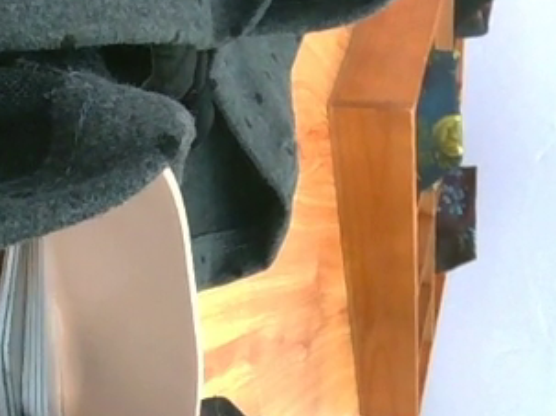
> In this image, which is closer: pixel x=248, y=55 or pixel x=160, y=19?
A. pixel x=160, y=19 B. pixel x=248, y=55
A. pixel x=160, y=19
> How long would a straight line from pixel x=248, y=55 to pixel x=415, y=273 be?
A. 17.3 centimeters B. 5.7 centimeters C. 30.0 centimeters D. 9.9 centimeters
C. 30.0 centimeters
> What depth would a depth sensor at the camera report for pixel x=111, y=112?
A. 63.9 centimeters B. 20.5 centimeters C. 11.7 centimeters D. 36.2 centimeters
C. 11.7 centimeters
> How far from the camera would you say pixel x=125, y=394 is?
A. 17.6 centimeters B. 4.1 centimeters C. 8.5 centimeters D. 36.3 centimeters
A. 17.6 centimeters
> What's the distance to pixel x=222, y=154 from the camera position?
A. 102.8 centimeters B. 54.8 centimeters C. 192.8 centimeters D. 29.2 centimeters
D. 29.2 centimeters
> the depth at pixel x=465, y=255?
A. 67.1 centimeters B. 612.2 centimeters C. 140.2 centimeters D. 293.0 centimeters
A. 67.1 centimeters
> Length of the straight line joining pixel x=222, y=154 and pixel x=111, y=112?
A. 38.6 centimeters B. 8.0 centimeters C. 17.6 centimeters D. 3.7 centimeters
C. 17.6 centimeters
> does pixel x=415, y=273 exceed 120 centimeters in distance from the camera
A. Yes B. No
B. No
